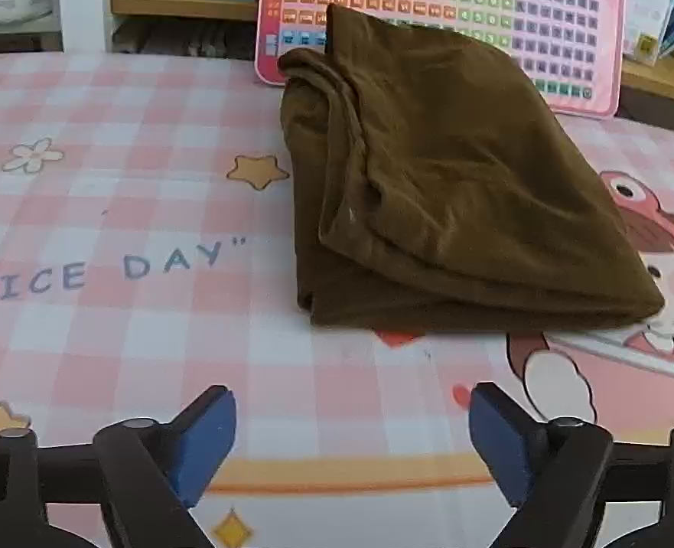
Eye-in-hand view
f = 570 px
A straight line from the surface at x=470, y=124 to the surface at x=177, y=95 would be 8.1 in long.
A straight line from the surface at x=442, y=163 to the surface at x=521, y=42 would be 8.5 in long.
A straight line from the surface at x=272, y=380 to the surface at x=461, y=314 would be 3.6 in long.
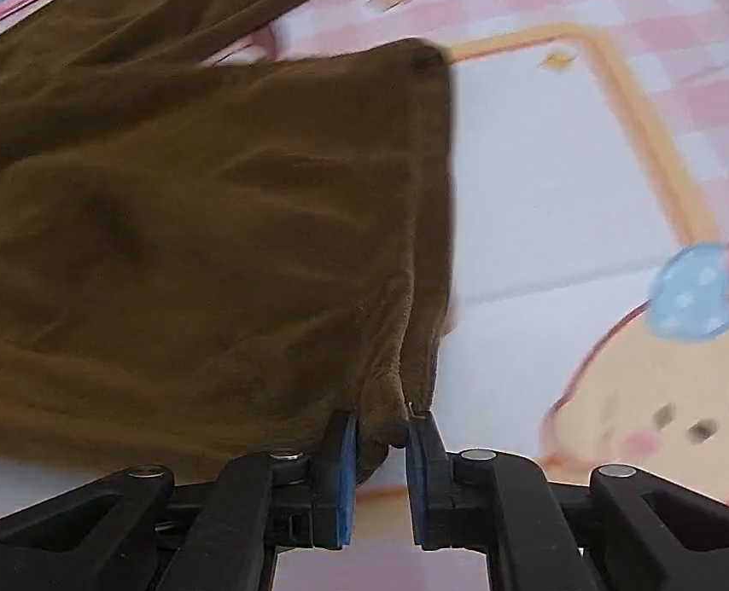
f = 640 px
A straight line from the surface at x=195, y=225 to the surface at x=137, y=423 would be 3.4 in long.
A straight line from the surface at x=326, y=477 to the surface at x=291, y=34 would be 11.2 in long.
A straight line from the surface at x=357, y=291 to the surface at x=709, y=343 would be 4.4 in long.
